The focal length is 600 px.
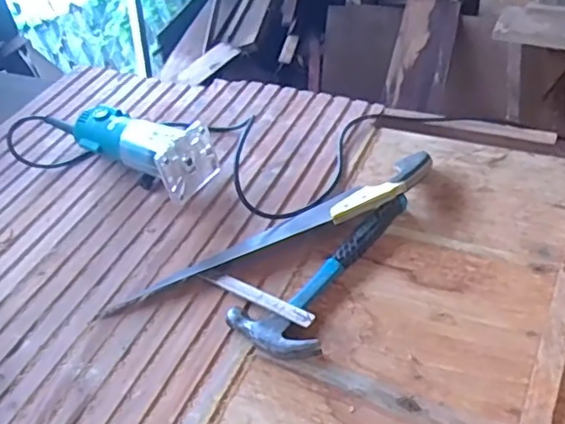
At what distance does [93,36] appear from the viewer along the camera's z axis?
8.730 ft

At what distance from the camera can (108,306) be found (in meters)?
0.71

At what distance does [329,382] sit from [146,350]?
8.08 inches

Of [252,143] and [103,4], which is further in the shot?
[103,4]

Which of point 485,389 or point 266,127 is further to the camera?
point 266,127

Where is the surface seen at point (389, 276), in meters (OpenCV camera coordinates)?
(0.123, 0.075, 0.693)

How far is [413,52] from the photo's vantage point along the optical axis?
224.4 centimetres

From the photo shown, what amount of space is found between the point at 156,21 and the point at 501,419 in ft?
8.20

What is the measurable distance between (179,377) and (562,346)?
390 millimetres

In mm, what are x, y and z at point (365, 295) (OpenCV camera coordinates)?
(93, 94, 674)

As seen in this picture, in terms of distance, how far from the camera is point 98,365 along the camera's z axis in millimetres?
650

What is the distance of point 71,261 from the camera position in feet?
2.54

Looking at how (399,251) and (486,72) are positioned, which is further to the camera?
(486,72)

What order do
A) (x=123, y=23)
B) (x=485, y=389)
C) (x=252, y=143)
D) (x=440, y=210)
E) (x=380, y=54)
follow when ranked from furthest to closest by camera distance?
(x=123, y=23) > (x=380, y=54) > (x=252, y=143) > (x=440, y=210) > (x=485, y=389)

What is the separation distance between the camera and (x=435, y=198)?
77.1 centimetres

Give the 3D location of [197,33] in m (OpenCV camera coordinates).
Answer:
(-0.334, -0.698, 2.349)

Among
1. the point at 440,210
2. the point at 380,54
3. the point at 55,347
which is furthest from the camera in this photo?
the point at 380,54

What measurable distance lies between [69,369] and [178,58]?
6.108 feet

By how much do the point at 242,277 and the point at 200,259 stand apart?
6.9 cm

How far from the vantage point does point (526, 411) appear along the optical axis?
21.89 inches

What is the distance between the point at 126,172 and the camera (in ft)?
2.89

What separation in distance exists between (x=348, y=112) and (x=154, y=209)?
1.099ft

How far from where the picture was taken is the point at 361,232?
0.71 metres
